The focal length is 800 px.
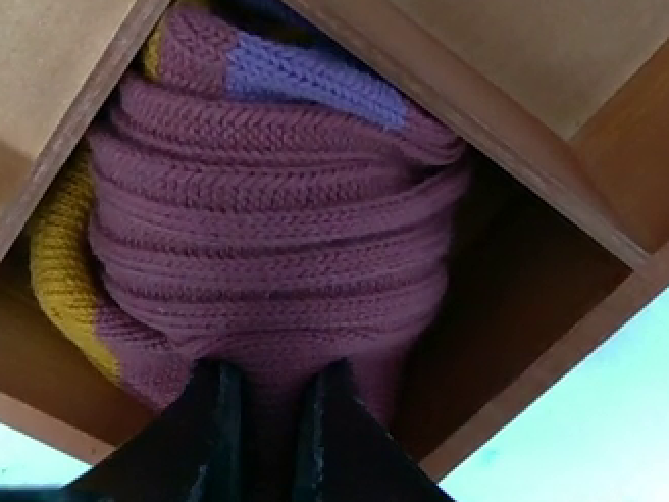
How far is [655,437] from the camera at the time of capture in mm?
214

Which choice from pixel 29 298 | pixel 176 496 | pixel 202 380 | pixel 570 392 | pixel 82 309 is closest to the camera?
pixel 176 496

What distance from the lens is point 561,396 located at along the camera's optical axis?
205 millimetres

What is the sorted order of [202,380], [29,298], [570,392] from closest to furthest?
[202,380] < [29,298] < [570,392]

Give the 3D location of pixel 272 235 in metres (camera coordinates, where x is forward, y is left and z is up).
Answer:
(0.118, 0.009, 0.002)

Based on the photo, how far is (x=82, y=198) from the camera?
13.4cm

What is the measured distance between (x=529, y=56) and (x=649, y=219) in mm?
43

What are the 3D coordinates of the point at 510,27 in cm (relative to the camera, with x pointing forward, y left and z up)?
(15.6, -3.4, 4.3)

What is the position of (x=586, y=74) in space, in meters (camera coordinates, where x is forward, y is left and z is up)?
(0.161, -0.051, 0.035)

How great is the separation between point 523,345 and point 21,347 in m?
0.092

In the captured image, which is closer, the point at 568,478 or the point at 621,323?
the point at 621,323

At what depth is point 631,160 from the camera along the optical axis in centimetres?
14.8

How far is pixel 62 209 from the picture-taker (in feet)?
0.440

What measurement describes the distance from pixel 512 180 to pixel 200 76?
83 mm

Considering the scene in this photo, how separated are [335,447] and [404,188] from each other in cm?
4.7

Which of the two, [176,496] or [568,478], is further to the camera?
[568,478]

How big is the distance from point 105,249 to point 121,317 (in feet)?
0.044

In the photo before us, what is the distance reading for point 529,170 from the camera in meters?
0.121

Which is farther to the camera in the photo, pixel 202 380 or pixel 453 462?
pixel 453 462

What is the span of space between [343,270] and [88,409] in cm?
5.8

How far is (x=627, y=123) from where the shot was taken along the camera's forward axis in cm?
15.6

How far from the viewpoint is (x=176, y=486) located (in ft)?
0.259

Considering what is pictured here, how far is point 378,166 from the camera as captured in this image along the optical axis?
11.9cm
